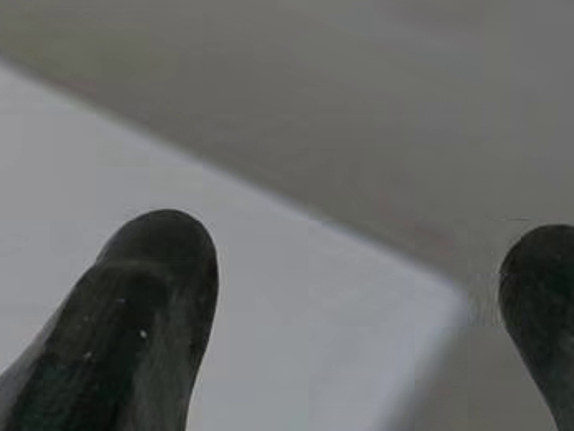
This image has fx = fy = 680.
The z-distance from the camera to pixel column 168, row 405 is 3.0 in.
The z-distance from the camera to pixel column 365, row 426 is 10.6 in.
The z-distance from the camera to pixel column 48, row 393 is 2.4 in.
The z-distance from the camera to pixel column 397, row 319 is 13.1 in.
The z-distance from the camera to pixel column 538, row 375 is 3.7 in.
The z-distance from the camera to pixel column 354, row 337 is 12.4 in.
